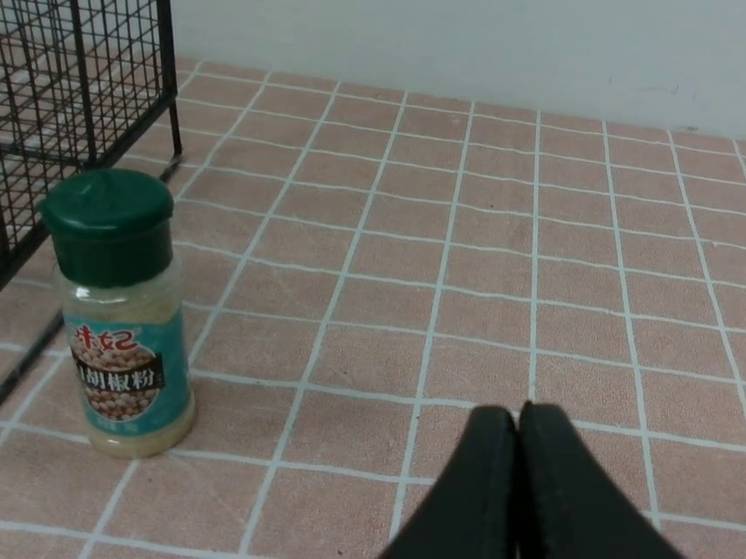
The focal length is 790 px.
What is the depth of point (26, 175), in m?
0.406
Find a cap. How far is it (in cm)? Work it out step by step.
Position in the image: (108, 208)
Edge pixels: (107, 169), (107, 287)
Apparent size = 287 − 169 = 118 px
True size ≈ 3.8 cm
Distance from the camera = focal length × true size ÷ apparent size = 790 × 3.8 ÷ 118 = 25.4 cm
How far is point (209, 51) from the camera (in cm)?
58.8
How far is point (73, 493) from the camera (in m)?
0.279
